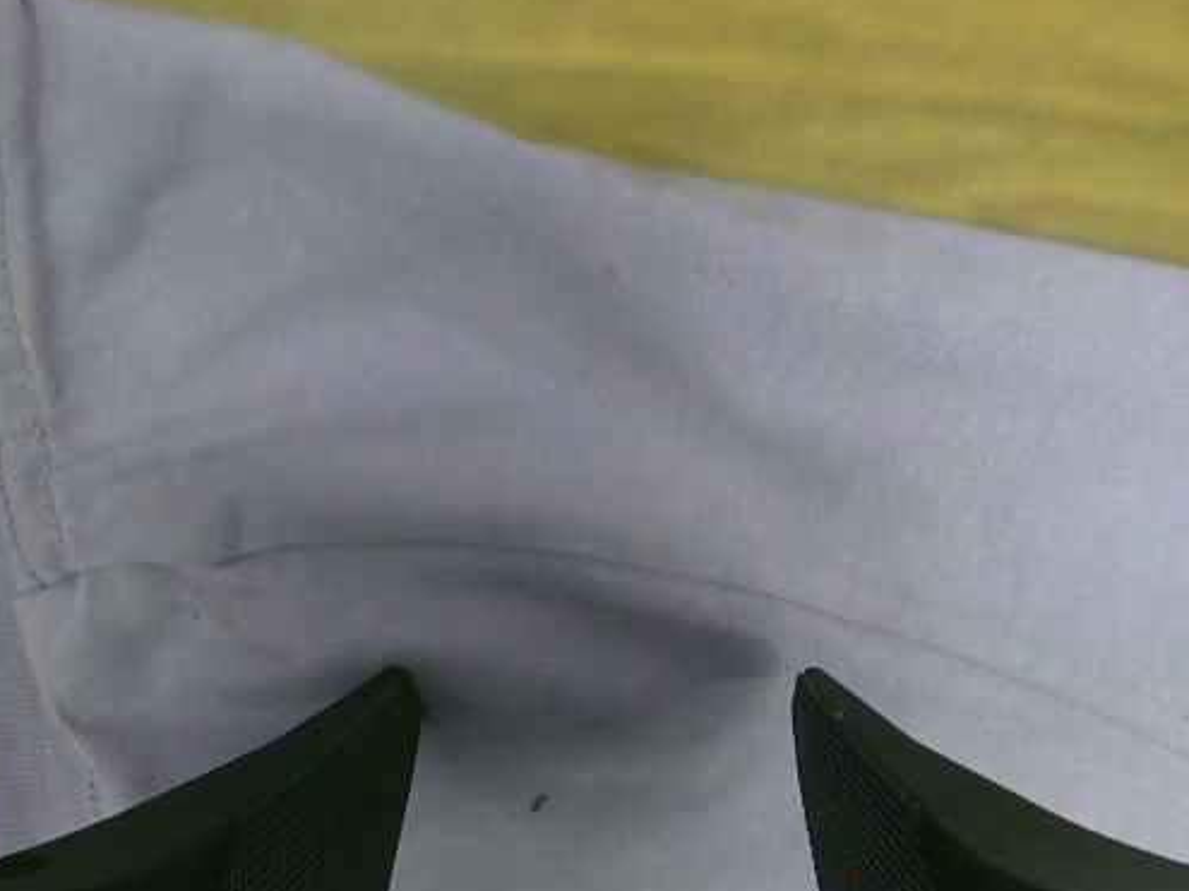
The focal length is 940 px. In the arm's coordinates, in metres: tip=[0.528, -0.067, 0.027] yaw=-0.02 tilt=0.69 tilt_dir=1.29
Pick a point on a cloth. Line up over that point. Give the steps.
Cloth: pixel (282, 383)
Going straight down, the gripper lands at: (593, 662)
Gap right in the image ~ -0.045 m
Gap up in the image ~ 0.046 m
Image right, in the arm's axes = (cos(yaw), sin(yaw)) = (cos(-0.02), sin(-0.02)) = (1.000, -0.020)
Image up, in the arm's axes = (-sin(yaw), cos(yaw)) = (0.020, 1.000)
Move = gap right * image right + gap up * image up = -0.045 * (1.000, -0.020) + 0.046 * (0.020, 1.000) = (-0.044, 0.047) m
New position = tip + move = (0.528, -0.067) + (-0.044, 0.047) = (0.484, -0.020) m
Distance to move = sqrt((-0.044)**2 + 0.047**2) = 0.064 m
Lined up before the move (within 0.02 m)? 0.064 >= 0.02, so no
